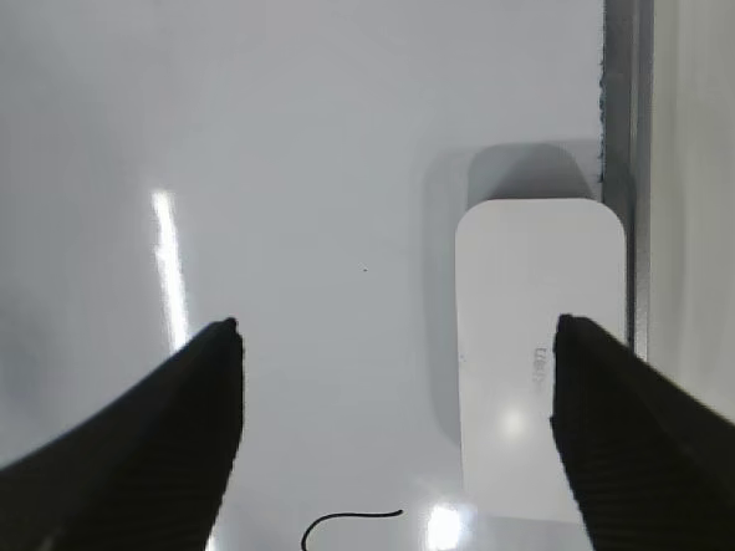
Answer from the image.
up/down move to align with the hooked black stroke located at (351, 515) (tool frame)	down 7.0 inches
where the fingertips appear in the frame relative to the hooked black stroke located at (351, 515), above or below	above
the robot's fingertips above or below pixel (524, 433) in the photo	above
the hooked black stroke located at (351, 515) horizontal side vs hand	left
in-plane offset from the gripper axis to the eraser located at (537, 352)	right 2.3 inches, then down 2.7 inches
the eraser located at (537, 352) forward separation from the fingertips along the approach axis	3.8 inches
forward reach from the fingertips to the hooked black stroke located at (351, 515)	4.6 inches
